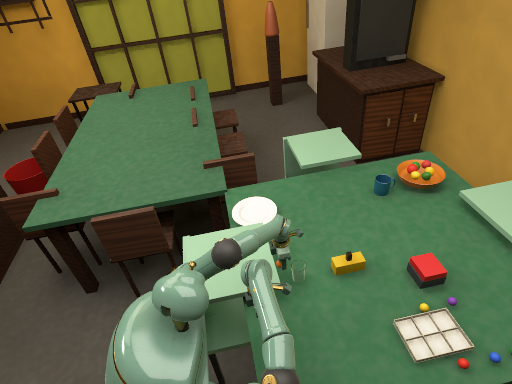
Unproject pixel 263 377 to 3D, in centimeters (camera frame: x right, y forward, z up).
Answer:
(1.7, 74.8, -41.9)

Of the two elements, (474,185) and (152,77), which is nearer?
(474,185)

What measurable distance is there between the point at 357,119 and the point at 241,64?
2646mm

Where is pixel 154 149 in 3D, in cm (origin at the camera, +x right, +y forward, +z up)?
(-79.1, 257.8, 33.1)

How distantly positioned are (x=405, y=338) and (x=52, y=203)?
213.4cm

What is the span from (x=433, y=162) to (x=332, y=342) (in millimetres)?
1419

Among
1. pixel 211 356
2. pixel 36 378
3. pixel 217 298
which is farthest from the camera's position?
pixel 36 378

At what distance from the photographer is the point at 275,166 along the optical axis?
359.3cm

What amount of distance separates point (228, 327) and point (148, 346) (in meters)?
0.81

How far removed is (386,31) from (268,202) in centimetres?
230.4

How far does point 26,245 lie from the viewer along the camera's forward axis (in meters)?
2.98

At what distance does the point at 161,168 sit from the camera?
2345mm

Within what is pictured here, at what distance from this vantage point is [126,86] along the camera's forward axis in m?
5.04

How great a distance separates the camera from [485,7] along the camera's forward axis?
2455mm

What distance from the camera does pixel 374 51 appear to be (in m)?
3.23

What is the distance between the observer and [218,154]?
2.42 m

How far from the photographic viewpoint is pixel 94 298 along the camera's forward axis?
96.28 inches

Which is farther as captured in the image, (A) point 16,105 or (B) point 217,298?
(A) point 16,105

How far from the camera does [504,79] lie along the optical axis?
241.2cm

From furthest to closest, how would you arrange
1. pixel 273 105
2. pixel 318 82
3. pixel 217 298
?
pixel 273 105
pixel 318 82
pixel 217 298

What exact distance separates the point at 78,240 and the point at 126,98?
1560 mm

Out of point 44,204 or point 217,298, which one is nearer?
point 217,298

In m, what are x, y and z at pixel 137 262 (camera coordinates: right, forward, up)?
(-0.962, 2.686, -0.572)
